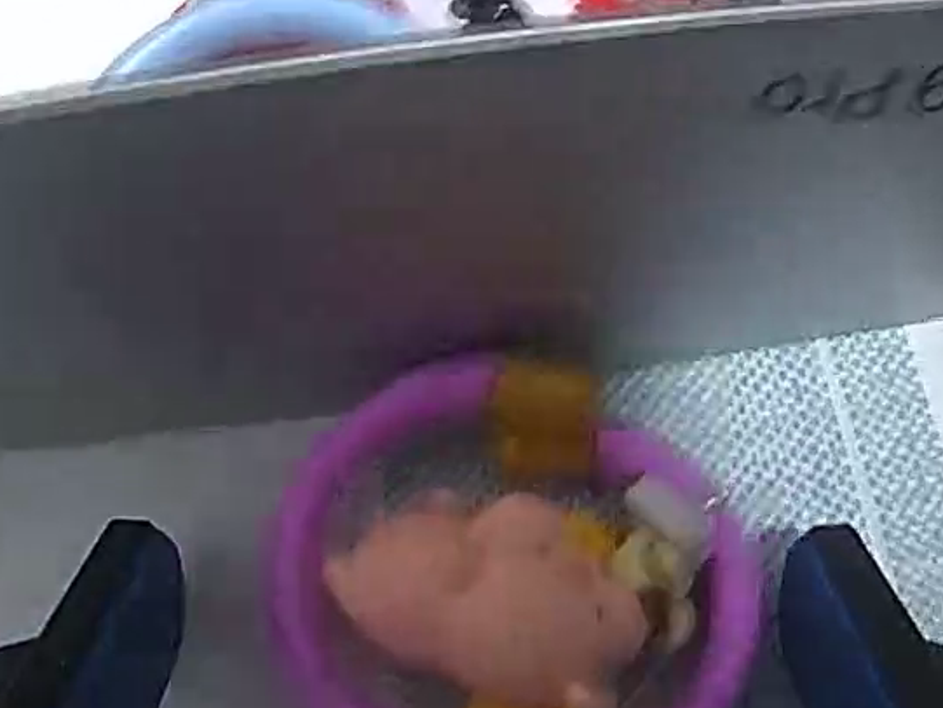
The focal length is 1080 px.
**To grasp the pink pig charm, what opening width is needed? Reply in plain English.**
Around 2.1 cm, I'd say.

